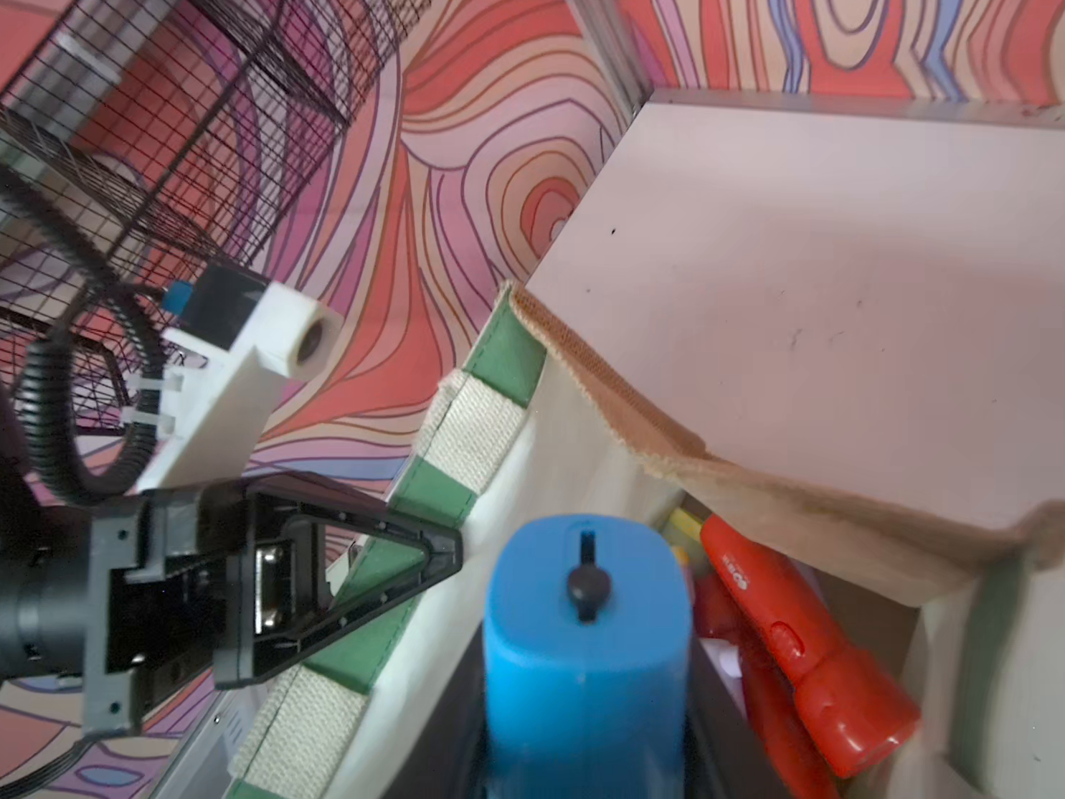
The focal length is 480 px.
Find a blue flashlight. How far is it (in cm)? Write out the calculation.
Position in the image: (586, 669)
Edge pixels: (484, 656), (690, 656)
Size in pixels = 690 - 484 = 206 px
True size: about 2.9 cm
Depth = focal length * true size / size in pixels = 480 * 2.9 / 206 = 6.8 cm
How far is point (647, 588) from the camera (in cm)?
7.5
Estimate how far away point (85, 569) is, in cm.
15.9
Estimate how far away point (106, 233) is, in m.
0.349
